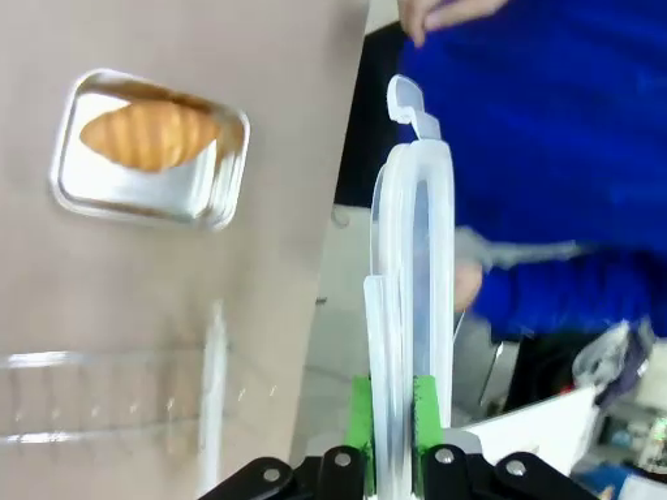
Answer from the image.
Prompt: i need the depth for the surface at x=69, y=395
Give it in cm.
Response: 43.1 cm

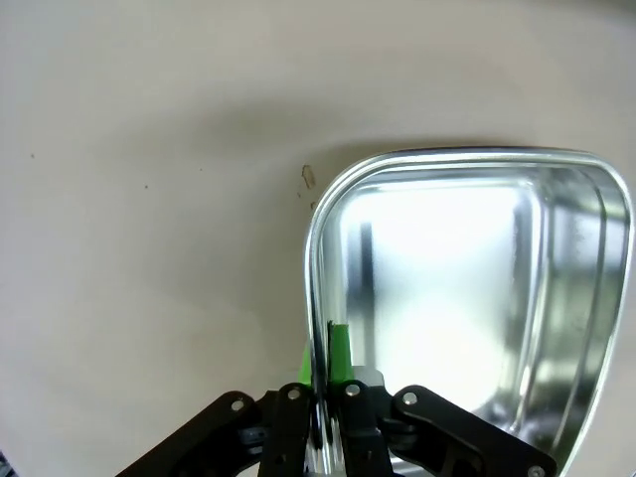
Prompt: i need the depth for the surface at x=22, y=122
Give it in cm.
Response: 13.6 cm

